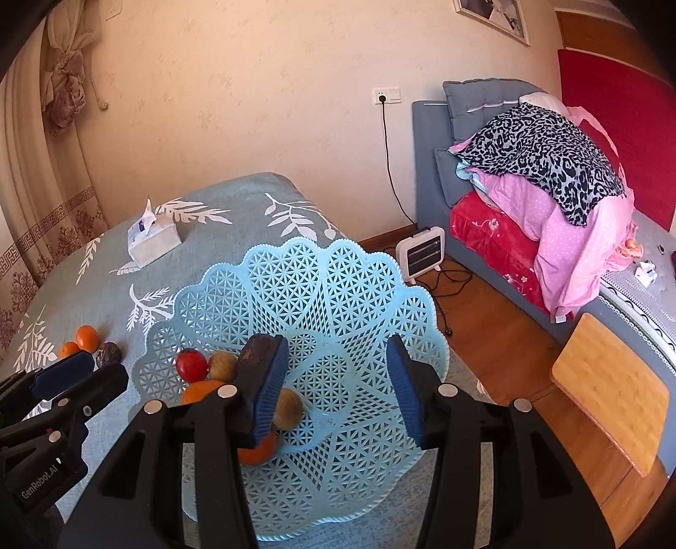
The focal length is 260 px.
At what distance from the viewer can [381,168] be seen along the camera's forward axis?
1.35 metres

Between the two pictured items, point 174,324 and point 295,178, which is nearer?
point 174,324

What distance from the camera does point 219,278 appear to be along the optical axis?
21.8 cm

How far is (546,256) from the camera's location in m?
0.77

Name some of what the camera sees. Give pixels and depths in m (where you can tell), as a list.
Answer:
- small heater (423, 254): 1.274 m
- red tomato (191, 365): 0.162 m
- wooden stool (611, 393)
- light blue lattice basket (338, 279): 0.211 m

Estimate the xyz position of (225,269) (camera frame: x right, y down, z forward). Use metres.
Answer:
(-0.098, -0.007, 0.220)

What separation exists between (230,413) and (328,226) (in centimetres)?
30.2

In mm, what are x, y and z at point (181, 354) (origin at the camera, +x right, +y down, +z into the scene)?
(-119, 59, 169)

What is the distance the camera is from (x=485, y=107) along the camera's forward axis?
1.05 metres

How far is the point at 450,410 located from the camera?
65mm

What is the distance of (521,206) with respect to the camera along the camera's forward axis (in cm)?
87.8

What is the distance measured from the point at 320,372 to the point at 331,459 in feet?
0.22

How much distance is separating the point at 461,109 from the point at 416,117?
0.865 ft

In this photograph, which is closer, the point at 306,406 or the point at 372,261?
the point at 306,406

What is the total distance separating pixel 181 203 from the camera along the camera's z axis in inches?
19.93

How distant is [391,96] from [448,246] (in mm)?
915

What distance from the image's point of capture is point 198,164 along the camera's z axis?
0.97 metres

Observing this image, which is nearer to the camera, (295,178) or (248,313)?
(248,313)
